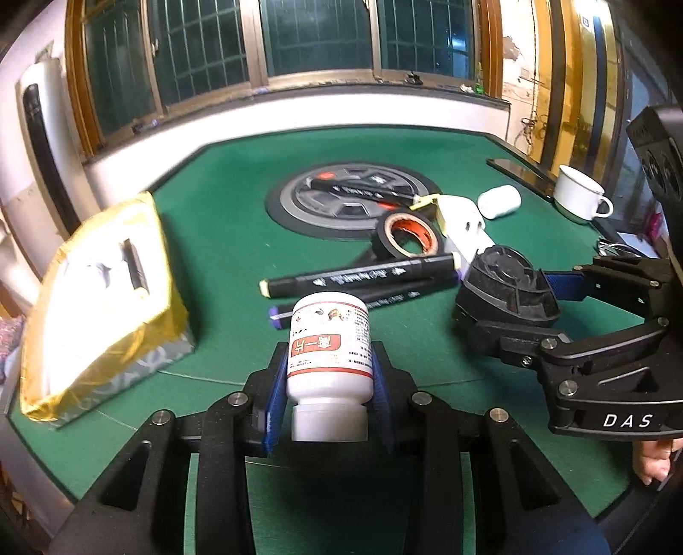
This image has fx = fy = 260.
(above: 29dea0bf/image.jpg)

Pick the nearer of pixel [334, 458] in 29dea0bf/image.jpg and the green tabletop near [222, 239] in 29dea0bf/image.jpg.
Pixel [334, 458] in 29dea0bf/image.jpg.
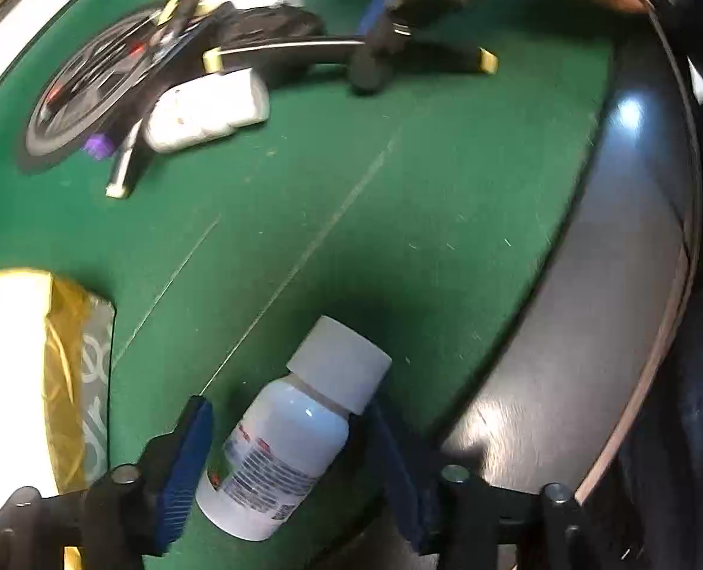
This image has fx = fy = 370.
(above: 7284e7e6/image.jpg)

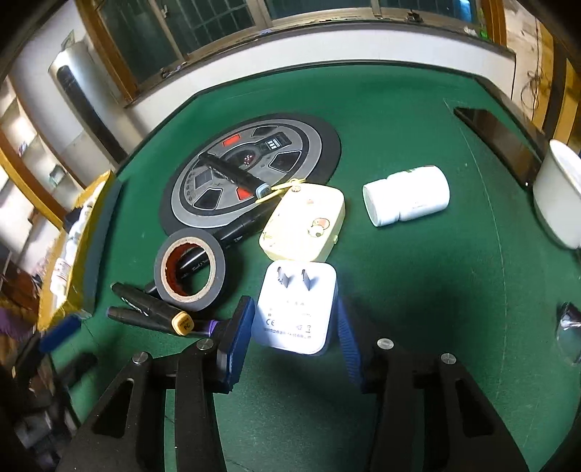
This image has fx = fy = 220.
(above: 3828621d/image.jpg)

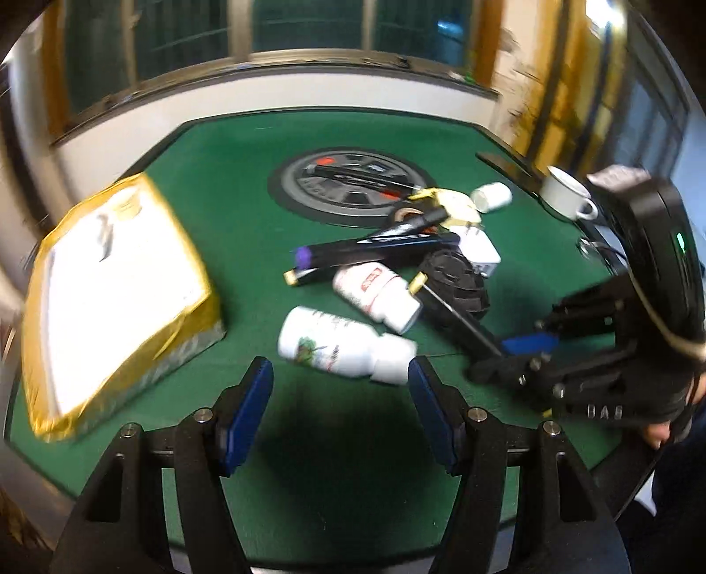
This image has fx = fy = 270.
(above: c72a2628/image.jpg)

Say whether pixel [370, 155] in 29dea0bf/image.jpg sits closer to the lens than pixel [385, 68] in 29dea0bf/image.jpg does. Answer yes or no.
Yes.
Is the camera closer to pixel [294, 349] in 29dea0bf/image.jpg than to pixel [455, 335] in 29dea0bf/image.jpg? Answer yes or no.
Yes.
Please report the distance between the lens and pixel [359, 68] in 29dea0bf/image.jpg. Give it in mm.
About 1021mm.
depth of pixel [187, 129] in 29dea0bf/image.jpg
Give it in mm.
About 1091mm.
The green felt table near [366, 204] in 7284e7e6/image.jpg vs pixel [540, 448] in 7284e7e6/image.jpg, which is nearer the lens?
Pixel [540, 448] in 7284e7e6/image.jpg.
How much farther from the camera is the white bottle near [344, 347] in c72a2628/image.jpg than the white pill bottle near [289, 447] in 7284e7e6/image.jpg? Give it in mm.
54mm.
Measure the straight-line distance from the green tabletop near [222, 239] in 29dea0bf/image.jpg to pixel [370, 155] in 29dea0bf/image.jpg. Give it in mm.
About 302mm.
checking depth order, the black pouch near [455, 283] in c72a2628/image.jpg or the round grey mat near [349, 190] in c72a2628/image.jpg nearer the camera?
The black pouch.
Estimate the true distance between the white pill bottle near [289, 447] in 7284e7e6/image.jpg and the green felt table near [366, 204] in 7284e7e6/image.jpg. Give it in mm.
About 103mm.
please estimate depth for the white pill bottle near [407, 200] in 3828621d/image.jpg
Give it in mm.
About 127mm.
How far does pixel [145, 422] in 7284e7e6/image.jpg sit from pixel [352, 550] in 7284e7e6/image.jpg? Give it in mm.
About 109mm.
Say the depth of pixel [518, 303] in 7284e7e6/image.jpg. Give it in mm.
About 136mm.
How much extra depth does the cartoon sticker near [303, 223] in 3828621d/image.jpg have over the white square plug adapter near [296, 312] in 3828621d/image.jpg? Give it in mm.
About 39mm.
